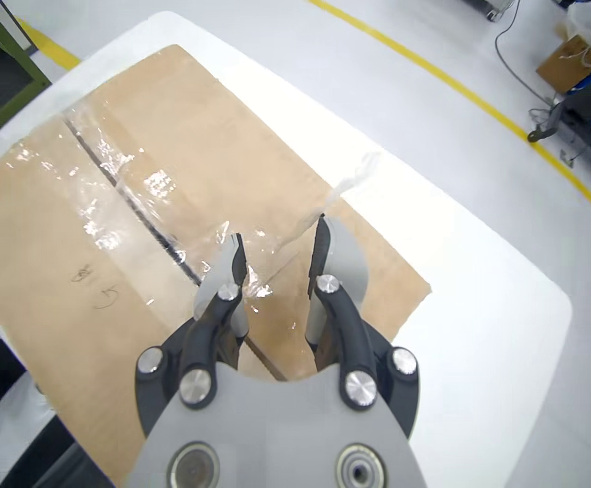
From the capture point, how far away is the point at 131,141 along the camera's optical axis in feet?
0.552

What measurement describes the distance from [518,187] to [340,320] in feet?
5.712

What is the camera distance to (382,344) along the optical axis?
0.251 ft

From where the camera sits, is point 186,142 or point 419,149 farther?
point 419,149

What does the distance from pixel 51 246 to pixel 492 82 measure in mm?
2264

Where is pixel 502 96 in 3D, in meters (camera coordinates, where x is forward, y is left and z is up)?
(1.344, -1.471, 0.915)

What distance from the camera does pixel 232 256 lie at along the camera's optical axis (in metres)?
0.102

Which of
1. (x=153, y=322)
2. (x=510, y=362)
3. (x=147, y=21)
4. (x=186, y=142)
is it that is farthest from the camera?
(x=147, y=21)

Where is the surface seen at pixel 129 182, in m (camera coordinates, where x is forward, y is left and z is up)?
(0.160, 0.117, 0.036)

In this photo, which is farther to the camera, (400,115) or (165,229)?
(400,115)

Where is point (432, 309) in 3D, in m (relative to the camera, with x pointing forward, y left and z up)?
(0.319, -0.219, -0.119)

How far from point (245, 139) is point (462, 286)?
0.387 meters

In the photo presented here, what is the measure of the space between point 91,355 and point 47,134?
17.5 centimetres

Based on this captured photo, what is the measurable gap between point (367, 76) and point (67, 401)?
5.561 feet

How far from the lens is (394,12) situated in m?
1.547

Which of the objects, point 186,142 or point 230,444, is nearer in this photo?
point 230,444

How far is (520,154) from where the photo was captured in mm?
1222

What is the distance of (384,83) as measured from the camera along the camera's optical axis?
1290 mm

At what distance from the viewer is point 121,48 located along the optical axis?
38.3 cm

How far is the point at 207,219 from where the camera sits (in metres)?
0.161

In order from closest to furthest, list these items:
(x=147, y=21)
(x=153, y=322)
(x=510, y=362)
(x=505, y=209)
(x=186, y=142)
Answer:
1. (x=153, y=322)
2. (x=186, y=142)
3. (x=510, y=362)
4. (x=147, y=21)
5. (x=505, y=209)

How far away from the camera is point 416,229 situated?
0.356m

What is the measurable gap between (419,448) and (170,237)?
40.9cm
